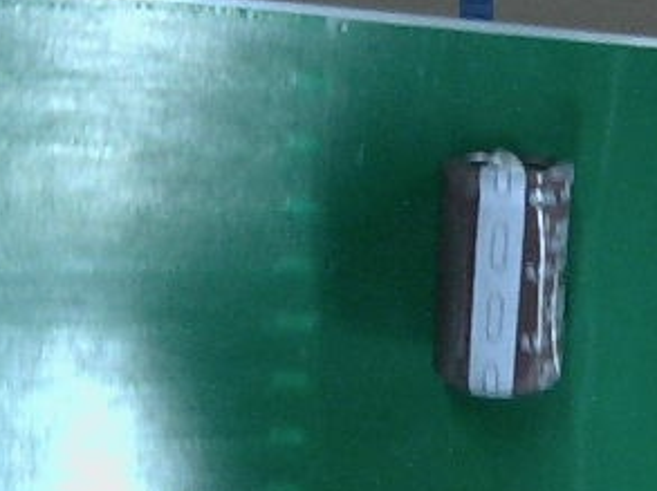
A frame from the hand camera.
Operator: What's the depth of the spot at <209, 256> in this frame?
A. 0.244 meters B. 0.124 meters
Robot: A
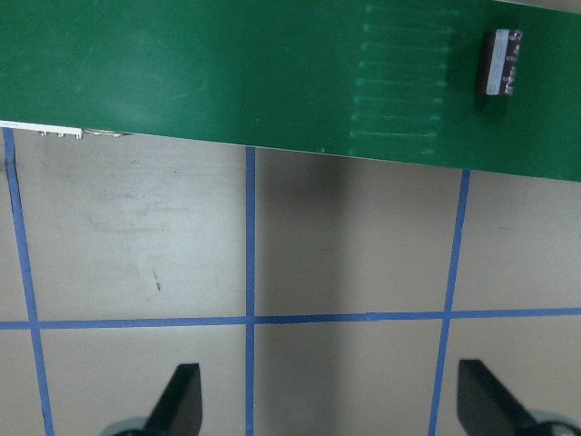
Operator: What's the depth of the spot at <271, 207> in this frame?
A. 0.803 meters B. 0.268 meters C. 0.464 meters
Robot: C
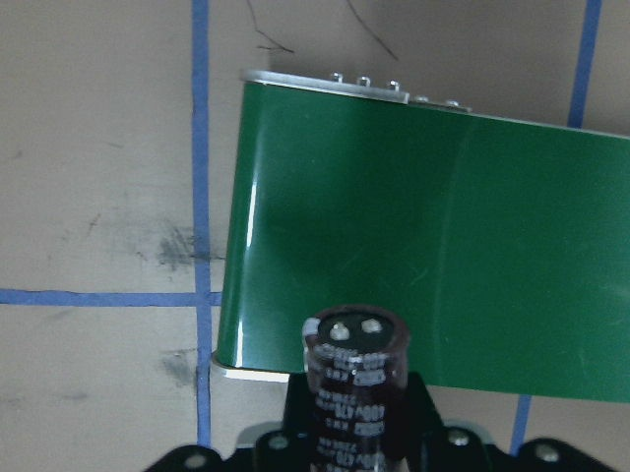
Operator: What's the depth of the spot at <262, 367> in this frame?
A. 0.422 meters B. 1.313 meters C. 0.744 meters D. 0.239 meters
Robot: D
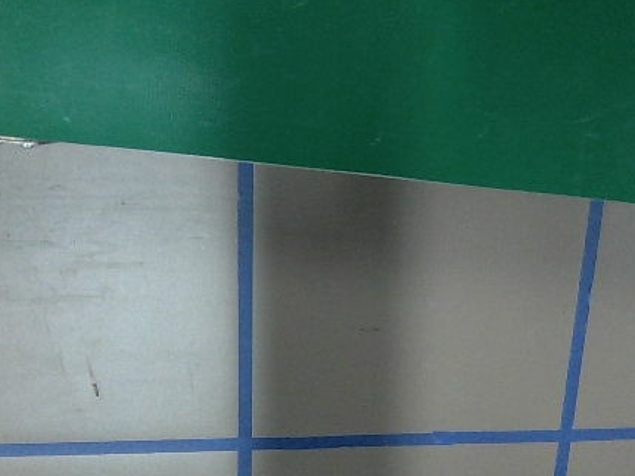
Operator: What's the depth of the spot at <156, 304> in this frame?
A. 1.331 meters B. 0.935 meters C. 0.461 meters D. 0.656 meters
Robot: C
